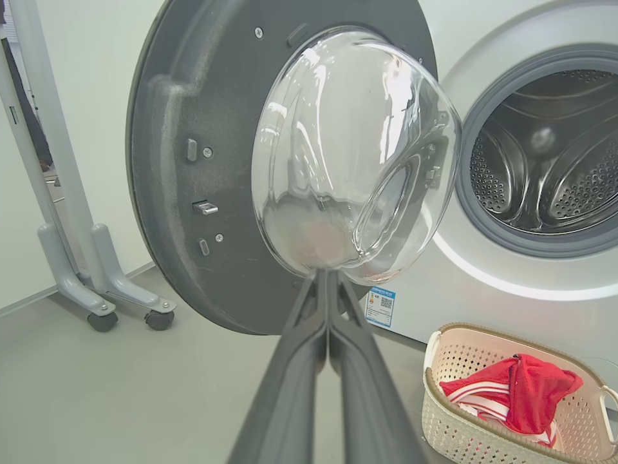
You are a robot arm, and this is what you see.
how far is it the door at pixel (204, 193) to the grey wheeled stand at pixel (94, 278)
71.4 centimeters
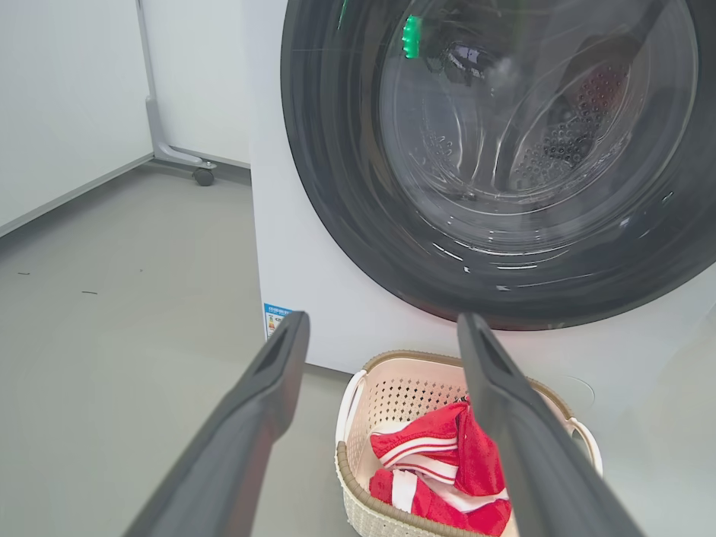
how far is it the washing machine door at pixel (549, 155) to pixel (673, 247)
15.3 centimeters
